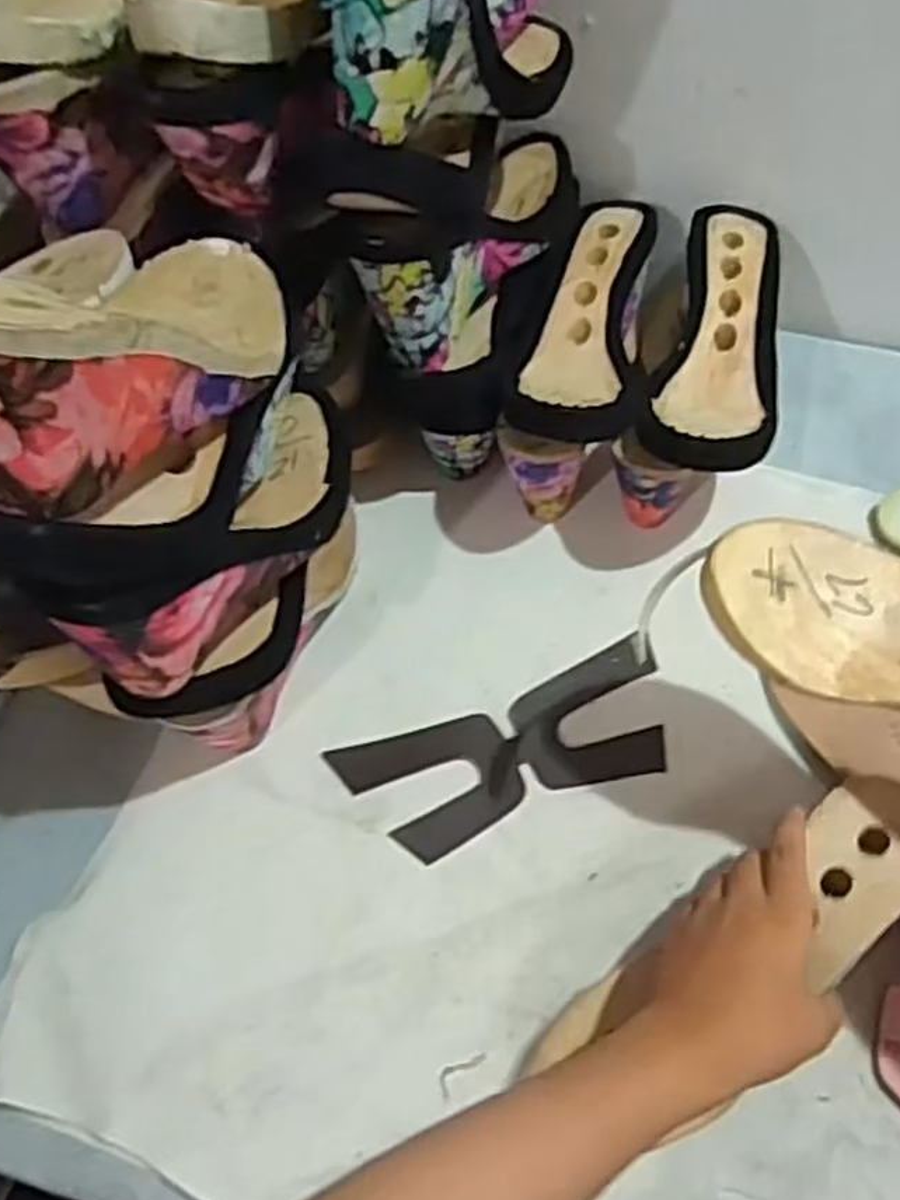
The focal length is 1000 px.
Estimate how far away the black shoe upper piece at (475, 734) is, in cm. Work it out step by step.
Edge pixels: (343, 787), (657, 664)
Real span ≈ 21.2 cm
Apparent span = √((657 − 343)² + (787 − 664)²) = 337 px
Depth = focal length × real span / apparent span = 1000 × 21.2 / 337 = 62.9 cm
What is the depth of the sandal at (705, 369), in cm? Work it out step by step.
Edge pixels: (760, 213), (652, 528)
Real span ≈ 22.7 cm
Apparent span = √((760 − 652)² + (528 − 213)²) = 333 px
Depth = focal length × real span / apparent span = 1000 × 22.7 / 333 = 68.2 cm
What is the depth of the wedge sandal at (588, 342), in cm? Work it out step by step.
Edge pixels: (594, 204), (549, 523)
Real span ≈ 22.6 cm
Apparent span = √((594 − 549)² + (523 − 204)²) = 322 px
Depth = focal length × real span / apparent span = 1000 × 22.6 / 322 = 70.2 cm
